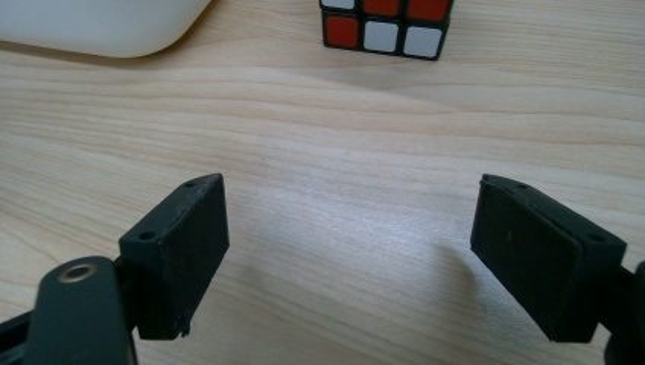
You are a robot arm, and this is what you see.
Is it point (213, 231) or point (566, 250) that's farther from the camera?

point (213, 231)

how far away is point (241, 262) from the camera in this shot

4.4 inches

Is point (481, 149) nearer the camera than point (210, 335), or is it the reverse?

point (210, 335)

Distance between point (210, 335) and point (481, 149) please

4.6 inches

